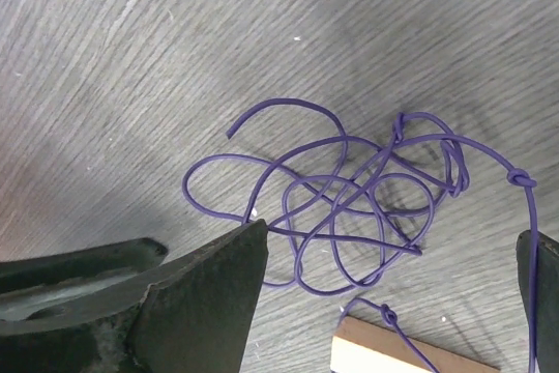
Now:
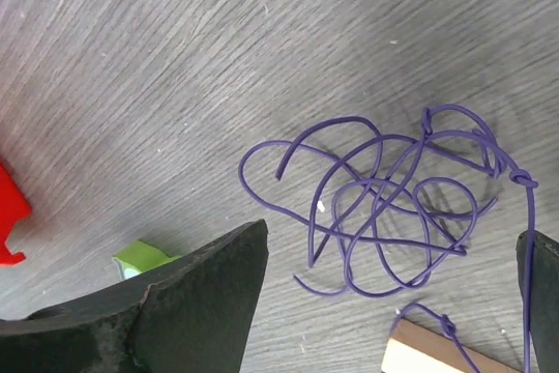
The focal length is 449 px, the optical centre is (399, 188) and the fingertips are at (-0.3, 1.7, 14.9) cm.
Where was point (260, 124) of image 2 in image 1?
[183, 133]
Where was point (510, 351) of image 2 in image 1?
[454, 338]
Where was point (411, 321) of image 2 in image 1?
[356, 318]
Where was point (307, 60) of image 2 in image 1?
[218, 64]
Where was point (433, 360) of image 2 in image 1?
[382, 355]
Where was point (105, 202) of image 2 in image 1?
[42, 227]
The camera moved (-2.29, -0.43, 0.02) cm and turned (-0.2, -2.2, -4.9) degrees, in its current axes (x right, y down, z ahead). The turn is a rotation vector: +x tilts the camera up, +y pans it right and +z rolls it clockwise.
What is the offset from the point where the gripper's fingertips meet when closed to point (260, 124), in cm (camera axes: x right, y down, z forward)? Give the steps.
In image 1: (183, 133)
Lens distortion: small
Without the rotation = (183, 133) rotated by (0.2, 2.2, 4.9) degrees = (209, 115)
Parallax in x = 209 - 260 = -51 px
Pixels from centre = 209 - 399 = -190 px
Depth = (focal length * move right - pixels from centre * move ahead) / parallax = (449 * (-2.29) - (-190) * 0.02) / (-51) = (-1028.21 - (-3.8)) / (-51) = -1024.41 / (-51) = 20.1 cm
Right of the camera = (x - centre x) * depth / focal length = (260 - 399) * 20.1 / 449 = -6.2 cm
Down from the camera = (y - centre y) * depth / focal length = (124 - 188) * 20.1 / 449 = -2.9 cm
From the fingertips = (right, down, depth) - fingertips = (-6.2, -2.9, 20.1) - (-0.3, 1.7, 14.9) = (-5.9, -4.6, 5.2) cm
Would closing now pinch that exact spot? no
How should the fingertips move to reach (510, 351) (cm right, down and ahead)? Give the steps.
In image 1: (454, 338)
Lens distortion: small
Without the rotation = (454, 338) rotated by (0.2, 2.2, 4.9) degrees = (458, 342)
Parallax in x = 458 - 510 = -52 px
Pixels from centre = 458 - 399 = 59 px
Depth = (focal length * move right - pixels from centre * move ahead) / parallax = (449 * (-2.29) - 59 * 0.02) / (-52) = (-1028.21 - 1.18) / (-52) = -1029.39 / (-52) = 19.8 cm
Right of the camera: about 5.0 cm
Down from the camera: about 7.3 cm
From the fingertips = (right, down, depth) - fingertips = (5.0, 7.3, 19.8) - (-0.3, 1.7, 14.9) = (5.3, 5.6, 4.9) cm
Would closing now pinch that exact spot? no
